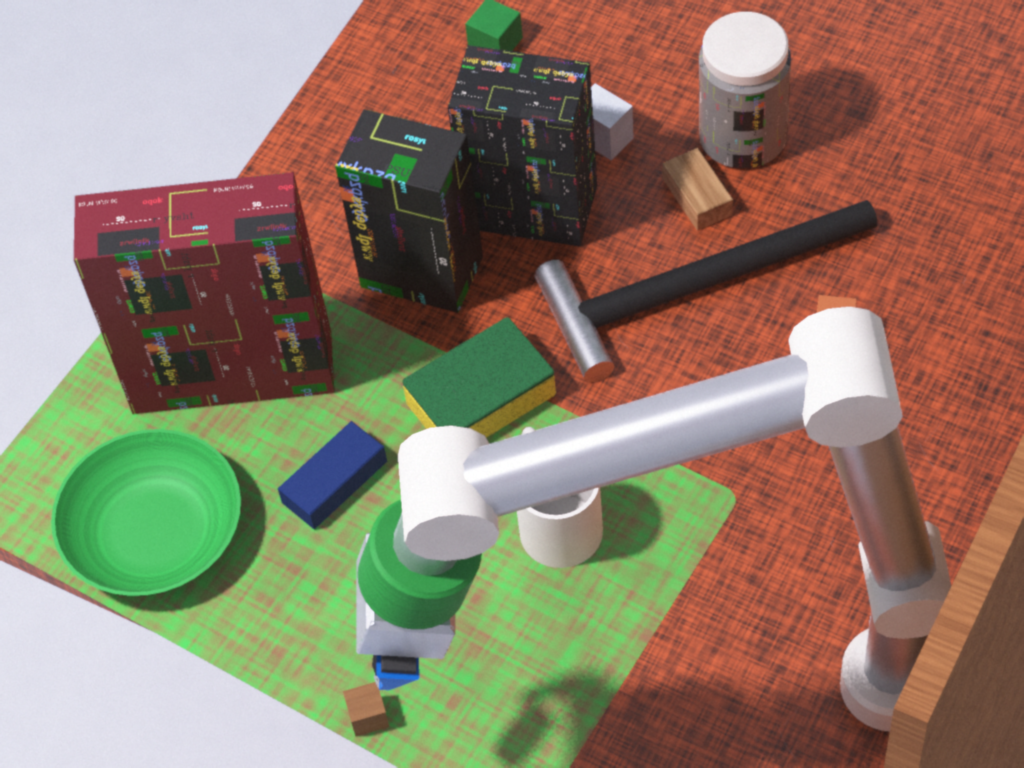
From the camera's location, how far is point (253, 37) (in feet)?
10.77

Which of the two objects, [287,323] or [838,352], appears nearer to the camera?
[838,352]

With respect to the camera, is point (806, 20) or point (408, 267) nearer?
point (408, 267)

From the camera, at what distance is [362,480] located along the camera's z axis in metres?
1.89

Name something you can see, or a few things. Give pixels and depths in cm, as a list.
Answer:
- box (528, 142): 189.8 cm
- block (332, 475): 186.9 cm

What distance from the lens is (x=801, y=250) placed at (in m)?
1.97

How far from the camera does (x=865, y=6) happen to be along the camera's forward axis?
6.980ft

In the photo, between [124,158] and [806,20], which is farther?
[124,158]

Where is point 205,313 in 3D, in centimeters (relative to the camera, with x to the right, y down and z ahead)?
(-23.8, -5.5, 183.0)

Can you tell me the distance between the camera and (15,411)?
2.97 m

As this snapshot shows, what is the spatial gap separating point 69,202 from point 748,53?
56.57 inches

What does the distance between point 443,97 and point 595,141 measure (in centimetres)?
15.1

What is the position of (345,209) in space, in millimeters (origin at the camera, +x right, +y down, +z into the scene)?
(-134, -141, 1903)

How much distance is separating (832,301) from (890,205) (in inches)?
5.67

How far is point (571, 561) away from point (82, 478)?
398 millimetres

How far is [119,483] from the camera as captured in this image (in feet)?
6.23

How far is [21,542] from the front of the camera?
74.22 inches

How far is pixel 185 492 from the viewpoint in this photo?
6.219 ft
